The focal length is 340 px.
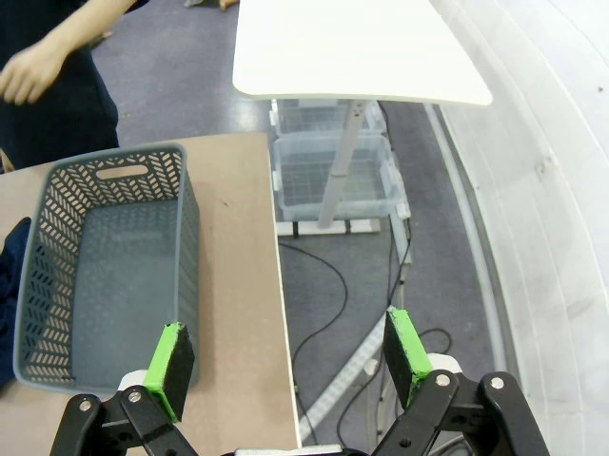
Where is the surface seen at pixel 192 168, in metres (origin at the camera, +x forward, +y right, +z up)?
(0.539, -0.183, 0.112)

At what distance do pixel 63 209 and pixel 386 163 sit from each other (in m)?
1.337

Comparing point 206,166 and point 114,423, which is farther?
point 206,166

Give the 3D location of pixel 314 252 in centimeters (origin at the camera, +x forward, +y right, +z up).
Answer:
(143.7, 4.1, -6.3)

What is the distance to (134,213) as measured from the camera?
0.497m

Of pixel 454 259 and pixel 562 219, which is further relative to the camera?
pixel 454 259

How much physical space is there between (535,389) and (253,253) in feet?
4.206

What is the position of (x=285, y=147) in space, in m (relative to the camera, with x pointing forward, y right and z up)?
(1.504, -0.083, 0.398)

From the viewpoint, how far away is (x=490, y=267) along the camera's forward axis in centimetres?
141.4

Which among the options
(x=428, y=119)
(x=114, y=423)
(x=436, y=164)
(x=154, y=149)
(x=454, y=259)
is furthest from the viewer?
(x=428, y=119)

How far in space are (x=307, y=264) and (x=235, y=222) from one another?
0.929 meters

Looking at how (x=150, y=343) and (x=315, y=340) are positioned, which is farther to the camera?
(x=315, y=340)

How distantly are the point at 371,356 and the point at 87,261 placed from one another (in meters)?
1.095

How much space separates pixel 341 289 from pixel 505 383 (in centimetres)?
131.1

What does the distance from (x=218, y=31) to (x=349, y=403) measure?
234.7 centimetres

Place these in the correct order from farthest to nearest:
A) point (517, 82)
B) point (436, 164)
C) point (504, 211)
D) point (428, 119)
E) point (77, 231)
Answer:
point (428, 119) → point (436, 164) → point (504, 211) → point (517, 82) → point (77, 231)

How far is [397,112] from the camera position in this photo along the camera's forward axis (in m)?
1.817

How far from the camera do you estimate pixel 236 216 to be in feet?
1.666

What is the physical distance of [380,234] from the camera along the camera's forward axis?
1.491 metres

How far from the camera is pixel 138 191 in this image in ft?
1.571

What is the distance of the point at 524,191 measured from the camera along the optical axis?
1.160m

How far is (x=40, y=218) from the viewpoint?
36.5 cm

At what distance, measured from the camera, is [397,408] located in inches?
46.96
